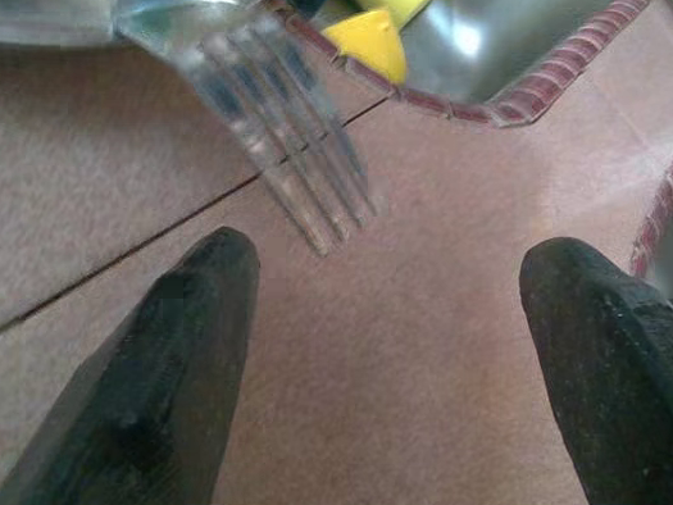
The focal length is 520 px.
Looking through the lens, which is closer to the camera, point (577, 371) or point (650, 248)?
point (577, 371)

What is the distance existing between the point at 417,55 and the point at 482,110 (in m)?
0.26

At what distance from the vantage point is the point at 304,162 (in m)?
0.13

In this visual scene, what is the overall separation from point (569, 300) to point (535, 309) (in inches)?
0.69

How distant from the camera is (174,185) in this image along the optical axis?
11.4 cm

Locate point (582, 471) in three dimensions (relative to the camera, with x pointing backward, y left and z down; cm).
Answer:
(-7.9, -3.7, 3.3)

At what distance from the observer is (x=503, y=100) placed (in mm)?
203

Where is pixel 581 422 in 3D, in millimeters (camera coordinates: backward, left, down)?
(-78, -37, 26)

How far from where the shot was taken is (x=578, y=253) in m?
0.09

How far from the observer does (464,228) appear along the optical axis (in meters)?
0.15

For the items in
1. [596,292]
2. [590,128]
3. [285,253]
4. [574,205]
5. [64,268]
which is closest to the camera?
[596,292]

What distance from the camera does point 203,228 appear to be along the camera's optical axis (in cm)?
11.4

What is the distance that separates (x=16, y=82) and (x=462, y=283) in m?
0.12

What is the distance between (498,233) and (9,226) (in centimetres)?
12.8

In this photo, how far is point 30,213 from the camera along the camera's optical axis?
0.10 meters

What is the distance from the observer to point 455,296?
0.467 feet

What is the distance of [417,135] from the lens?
0.16 meters

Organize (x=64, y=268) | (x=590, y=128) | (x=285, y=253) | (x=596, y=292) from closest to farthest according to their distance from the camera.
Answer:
1. (x=596, y=292)
2. (x=64, y=268)
3. (x=285, y=253)
4. (x=590, y=128)

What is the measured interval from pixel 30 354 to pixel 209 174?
51 millimetres

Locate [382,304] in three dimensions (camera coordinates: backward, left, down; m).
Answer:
(-0.129, -0.011, 0.013)

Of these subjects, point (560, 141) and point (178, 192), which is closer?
point (178, 192)

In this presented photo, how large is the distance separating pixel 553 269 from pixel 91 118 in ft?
0.32
